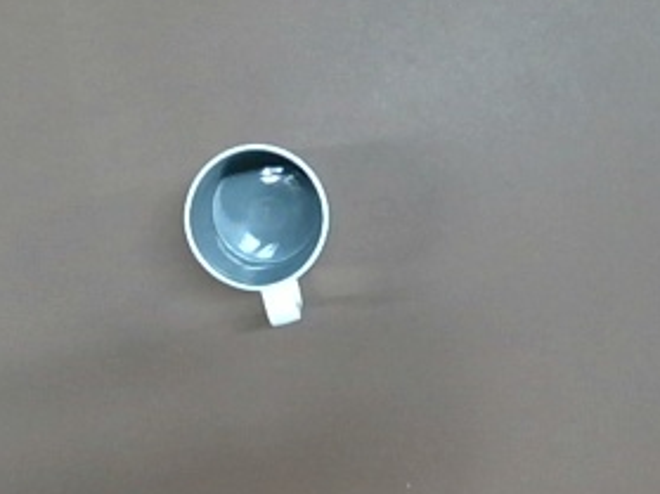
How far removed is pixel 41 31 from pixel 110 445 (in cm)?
27.0

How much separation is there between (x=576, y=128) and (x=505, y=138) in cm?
4.4

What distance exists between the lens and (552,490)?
1.959 feet

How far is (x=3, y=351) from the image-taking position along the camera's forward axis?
0.595m

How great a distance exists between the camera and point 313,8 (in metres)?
0.575

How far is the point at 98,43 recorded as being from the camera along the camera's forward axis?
0.578m

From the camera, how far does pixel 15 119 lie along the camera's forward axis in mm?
583

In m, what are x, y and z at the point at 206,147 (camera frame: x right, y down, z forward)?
(-0.078, -0.062, 0.583)

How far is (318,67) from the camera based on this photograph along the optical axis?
57.8 centimetres

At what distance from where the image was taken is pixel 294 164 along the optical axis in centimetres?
54.4

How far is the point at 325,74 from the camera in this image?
1.897 feet

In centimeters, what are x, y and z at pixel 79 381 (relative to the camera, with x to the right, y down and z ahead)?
(-16.6, 9.0, 59.7)

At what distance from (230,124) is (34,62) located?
129 millimetres

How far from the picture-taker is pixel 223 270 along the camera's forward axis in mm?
549

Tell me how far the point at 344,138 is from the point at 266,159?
0.053 meters

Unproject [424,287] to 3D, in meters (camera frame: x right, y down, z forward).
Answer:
(0.060, 0.026, 0.588)

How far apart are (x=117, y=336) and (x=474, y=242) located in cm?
23.9

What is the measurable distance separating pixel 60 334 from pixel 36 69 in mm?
169
